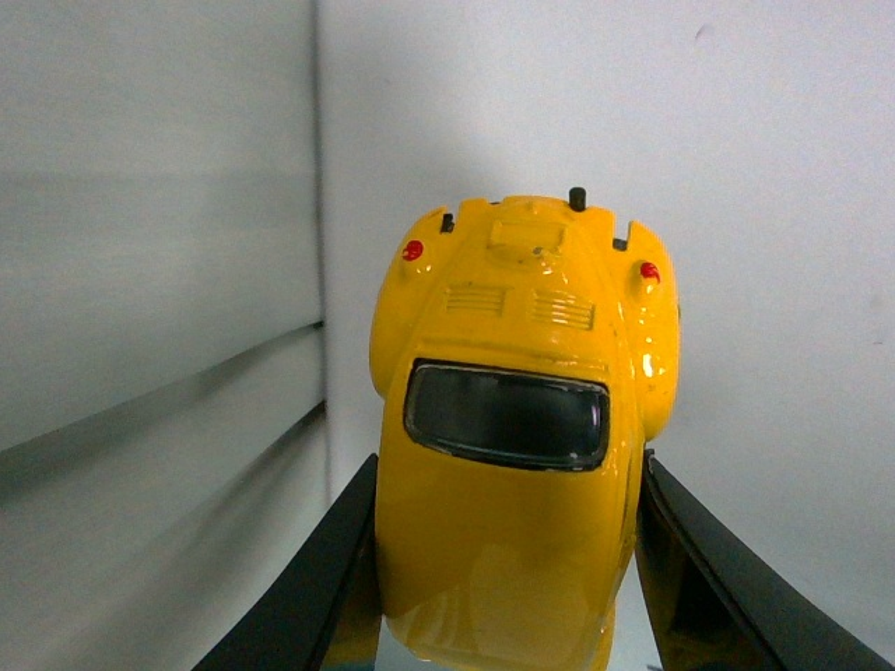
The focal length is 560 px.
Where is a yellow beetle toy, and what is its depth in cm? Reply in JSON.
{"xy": [520, 462], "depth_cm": 7.0}
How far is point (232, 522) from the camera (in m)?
0.167
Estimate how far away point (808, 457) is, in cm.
15.9
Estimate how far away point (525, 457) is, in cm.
7.0
